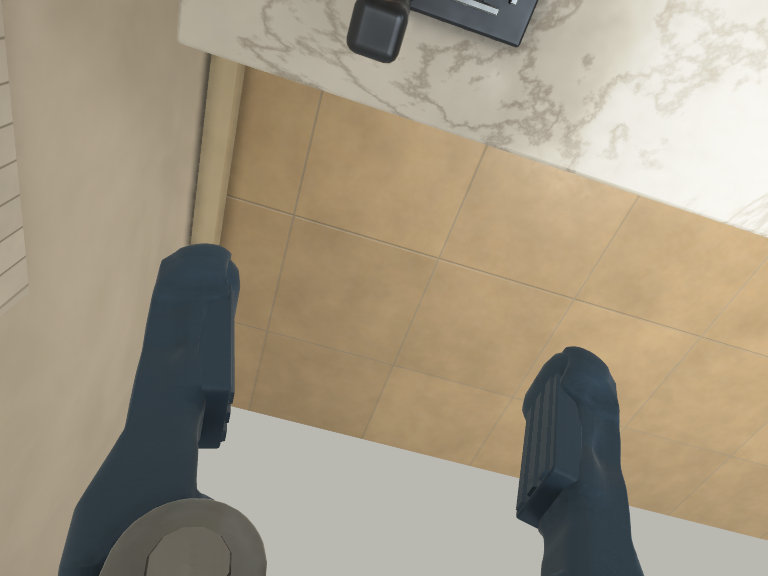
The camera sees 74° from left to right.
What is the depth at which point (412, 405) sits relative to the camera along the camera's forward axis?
2.082 metres

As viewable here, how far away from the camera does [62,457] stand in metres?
1.140

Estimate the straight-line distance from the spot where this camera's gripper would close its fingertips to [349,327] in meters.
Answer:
1.769

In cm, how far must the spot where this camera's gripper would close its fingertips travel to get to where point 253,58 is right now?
54.1

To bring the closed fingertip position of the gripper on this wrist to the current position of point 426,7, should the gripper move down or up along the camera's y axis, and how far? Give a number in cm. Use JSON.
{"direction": "up", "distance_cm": 29.5}

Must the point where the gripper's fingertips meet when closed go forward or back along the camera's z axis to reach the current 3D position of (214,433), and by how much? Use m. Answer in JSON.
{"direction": "back", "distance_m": 0.034}

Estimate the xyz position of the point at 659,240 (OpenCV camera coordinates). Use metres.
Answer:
(0.884, -0.152, 1.626)

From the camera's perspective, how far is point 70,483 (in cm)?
123.0

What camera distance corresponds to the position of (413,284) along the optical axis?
176.5 cm

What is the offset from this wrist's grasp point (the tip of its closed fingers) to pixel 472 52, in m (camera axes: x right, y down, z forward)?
(0.095, -0.268, 0.431)

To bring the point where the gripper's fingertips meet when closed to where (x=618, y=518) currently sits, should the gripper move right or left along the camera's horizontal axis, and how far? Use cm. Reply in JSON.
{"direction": "right", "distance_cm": 3.8}

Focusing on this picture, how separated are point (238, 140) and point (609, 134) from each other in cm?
119.2

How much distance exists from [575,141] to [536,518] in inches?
22.95

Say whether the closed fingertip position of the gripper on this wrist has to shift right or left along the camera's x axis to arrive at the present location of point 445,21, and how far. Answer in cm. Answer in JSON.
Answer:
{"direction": "right", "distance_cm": 6.1}

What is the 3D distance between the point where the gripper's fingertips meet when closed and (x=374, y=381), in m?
1.933

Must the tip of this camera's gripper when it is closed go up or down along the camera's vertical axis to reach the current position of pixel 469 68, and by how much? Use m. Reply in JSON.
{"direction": "up", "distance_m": 0.254}

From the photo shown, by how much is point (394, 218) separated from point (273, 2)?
3.636ft

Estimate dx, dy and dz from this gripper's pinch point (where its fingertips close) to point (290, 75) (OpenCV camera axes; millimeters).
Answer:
(-108, -252, 454)

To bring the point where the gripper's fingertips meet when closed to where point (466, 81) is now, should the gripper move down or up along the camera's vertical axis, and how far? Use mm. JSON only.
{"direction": "up", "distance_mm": 243}

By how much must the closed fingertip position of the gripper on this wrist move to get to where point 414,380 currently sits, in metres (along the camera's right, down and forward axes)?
(0.119, 0.355, 1.884)
